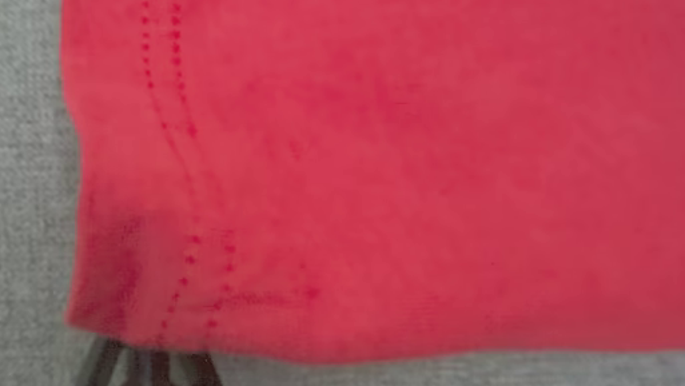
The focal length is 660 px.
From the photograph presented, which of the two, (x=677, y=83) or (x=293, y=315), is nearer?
(x=293, y=315)

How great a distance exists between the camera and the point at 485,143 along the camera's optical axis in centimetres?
10.8

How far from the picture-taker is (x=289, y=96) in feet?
0.334

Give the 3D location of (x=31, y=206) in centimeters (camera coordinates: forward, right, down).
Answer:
(9.2, -4.6, 0.2)

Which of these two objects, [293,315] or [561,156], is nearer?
[293,315]

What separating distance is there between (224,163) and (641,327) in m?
0.064

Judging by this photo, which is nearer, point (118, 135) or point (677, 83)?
point (118, 135)

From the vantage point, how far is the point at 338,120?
103 millimetres

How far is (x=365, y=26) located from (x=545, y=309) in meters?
0.049

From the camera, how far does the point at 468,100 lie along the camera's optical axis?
0.358 ft

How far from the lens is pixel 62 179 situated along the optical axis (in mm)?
94

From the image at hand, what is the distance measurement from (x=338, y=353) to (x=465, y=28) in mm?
54

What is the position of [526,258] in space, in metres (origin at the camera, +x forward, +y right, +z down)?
(0.103, 0.025, 0.009)

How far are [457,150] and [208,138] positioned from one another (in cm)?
3.7

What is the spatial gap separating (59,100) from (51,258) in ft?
0.083

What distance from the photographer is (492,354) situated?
106mm

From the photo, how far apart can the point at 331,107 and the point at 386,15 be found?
18 mm

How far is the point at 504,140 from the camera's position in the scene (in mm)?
109

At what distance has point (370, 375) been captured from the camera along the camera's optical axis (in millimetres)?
100

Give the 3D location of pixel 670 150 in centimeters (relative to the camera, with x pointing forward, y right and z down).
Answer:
(11.5, 4.7, -0.6)

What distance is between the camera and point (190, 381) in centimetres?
8.1
